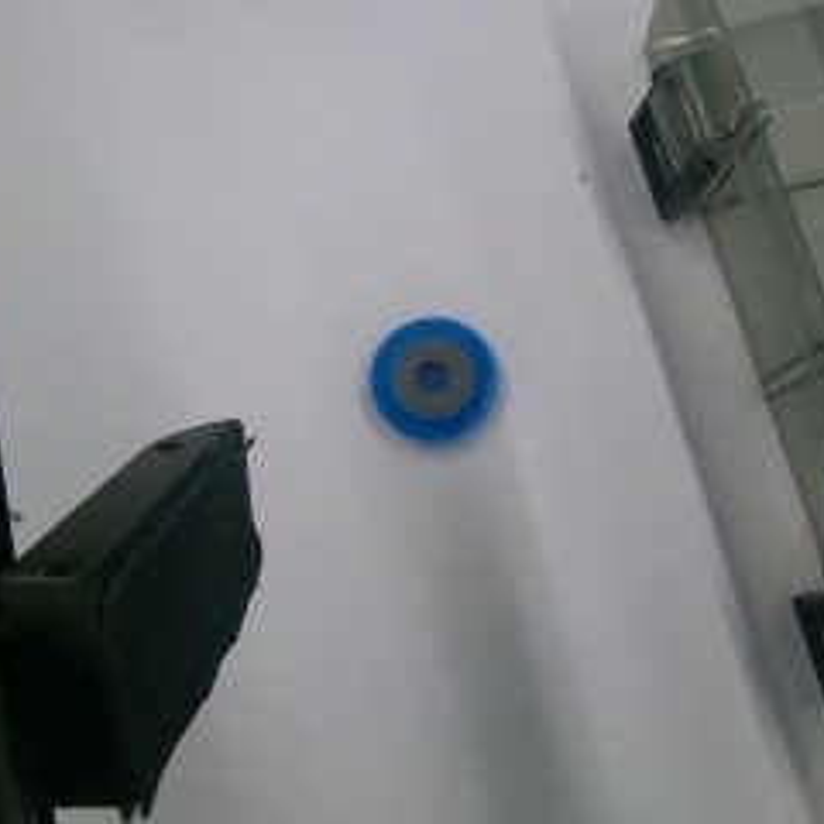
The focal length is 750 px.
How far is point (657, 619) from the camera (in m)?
0.168
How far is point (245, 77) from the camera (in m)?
0.192
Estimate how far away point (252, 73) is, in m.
0.192
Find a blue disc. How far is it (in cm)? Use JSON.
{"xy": [434, 369], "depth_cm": 17.1}
